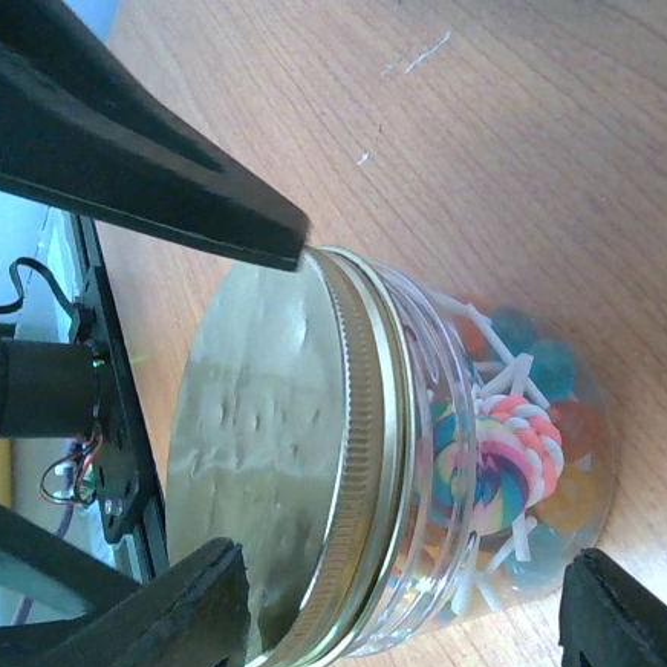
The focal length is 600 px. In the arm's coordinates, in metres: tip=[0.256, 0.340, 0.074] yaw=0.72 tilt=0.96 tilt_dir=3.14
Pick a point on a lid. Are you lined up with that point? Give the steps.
Lid: pixel (285, 435)
Spot straight below the gripper: (409, 578)
Error right in the picture ≈ -0.016 m
Error up in the picture ≈ 0.022 m
Picture right, in the arm's axes = (cos(yaw), sin(yaw)) = (cos(0.72), sin(0.72)) = (0.752, 0.659)
Picture up, in the arm's axes = (-sin(yaw), cos(yaw)) = (-0.659, 0.752)
Move = error right × picture right + error up × picture up = -0.016 × (0.752, 0.659) + 0.022 × (-0.659, 0.752) = (-0.027, 0.006) m
Goal = tip + move = (0.256, 0.340) + (-0.027, 0.006) = (0.229, 0.346) m
Length of the move = √((-0.027)² + 0.006²) = 0.028 m
Lined up (within 0.02 m)? 0.028 ≥ 0.02, so no
